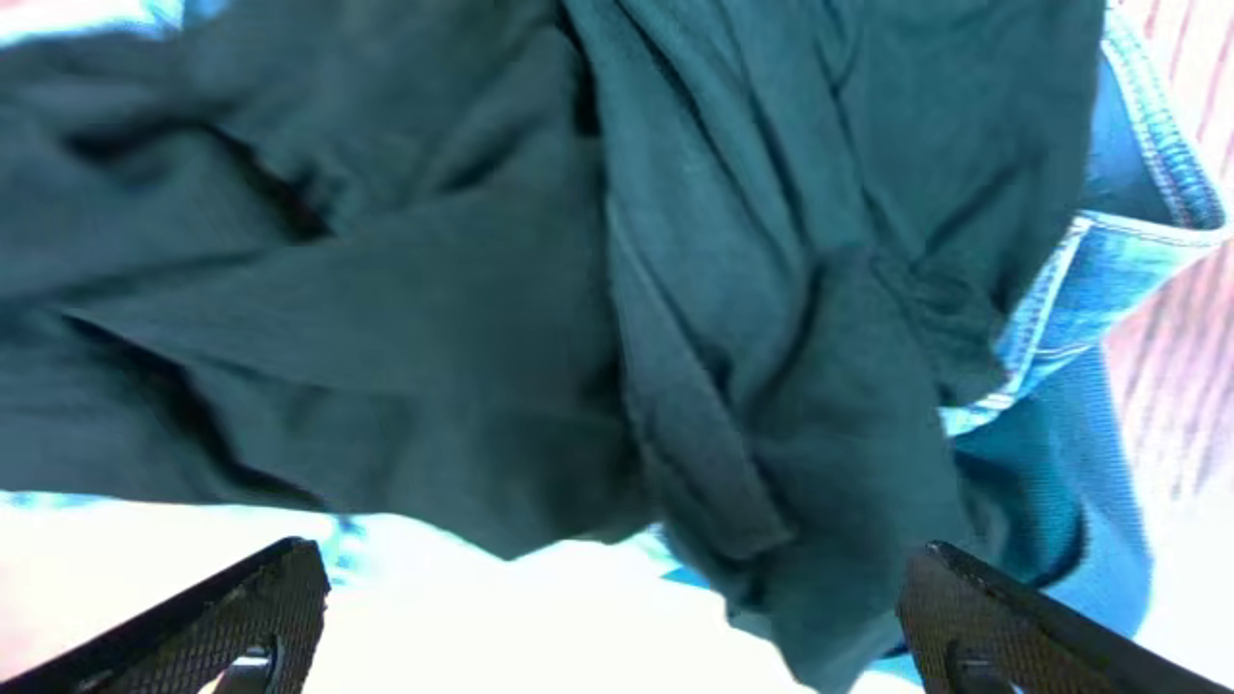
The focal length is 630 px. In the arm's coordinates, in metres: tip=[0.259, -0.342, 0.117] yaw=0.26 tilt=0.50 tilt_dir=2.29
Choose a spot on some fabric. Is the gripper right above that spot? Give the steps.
Fabric: at (845, 184)
Where the gripper would land: (666, 495)
Error right in the picture ≈ 0.042 m
Error up in the picture ≈ 0.076 m
Picture right, in the arm's axes = (cos(yaw), sin(yaw)) = (cos(0.26), sin(0.26)) = (0.966, 0.257)
Picture up, in the arm's axes = (-sin(yaw), cos(yaw)) = (-0.257, 0.966)
Move = error right × picture right + error up × picture up = 0.042 × (0.966, 0.257) + 0.076 × (-0.257, 0.966) = (0.021, 0.084) m
Target = tip + move = (0.259, -0.342) + (0.021, 0.084) = (0.280, -0.258) m
Length of the move = √(0.021² + 0.084²) = 0.087 m
Lined up (within 0.02 m)? 0.087 ≥ 0.02, so no
